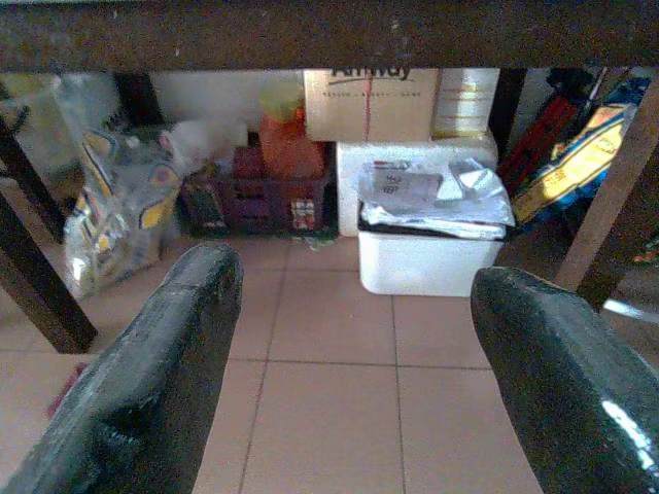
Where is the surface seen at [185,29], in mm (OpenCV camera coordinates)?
(-159, -231, 447)

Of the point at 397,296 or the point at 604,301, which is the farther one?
the point at 397,296

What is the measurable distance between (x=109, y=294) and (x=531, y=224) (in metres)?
1.065

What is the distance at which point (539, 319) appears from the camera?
0.074m

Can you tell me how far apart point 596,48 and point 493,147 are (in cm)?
56.7

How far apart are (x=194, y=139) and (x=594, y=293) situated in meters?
0.942

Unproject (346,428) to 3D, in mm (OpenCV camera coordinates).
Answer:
(25, 355, 791)

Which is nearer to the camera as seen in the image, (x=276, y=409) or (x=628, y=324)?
(x=276, y=409)

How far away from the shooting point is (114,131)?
3.572 ft

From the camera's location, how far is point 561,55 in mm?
446

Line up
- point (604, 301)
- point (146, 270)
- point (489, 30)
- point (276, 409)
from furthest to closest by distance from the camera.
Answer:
point (146, 270), point (276, 409), point (604, 301), point (489, 30)

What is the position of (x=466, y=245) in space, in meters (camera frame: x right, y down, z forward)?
(0.281, 0.004, 0.875)

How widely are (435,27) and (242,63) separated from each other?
21.4 cm

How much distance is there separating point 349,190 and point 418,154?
0.636 ft

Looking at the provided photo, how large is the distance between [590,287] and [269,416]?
62.3 cm

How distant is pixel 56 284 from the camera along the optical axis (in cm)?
81.7

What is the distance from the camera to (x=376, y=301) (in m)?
1.012

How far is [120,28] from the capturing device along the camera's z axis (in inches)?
17.67

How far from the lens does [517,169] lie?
4.002 ft

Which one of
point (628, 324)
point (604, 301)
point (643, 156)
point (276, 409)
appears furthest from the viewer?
point (628, 324)

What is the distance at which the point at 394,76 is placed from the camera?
0.898 m

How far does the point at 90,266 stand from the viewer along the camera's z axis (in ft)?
3.308

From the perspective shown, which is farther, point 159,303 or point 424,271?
point 424,271
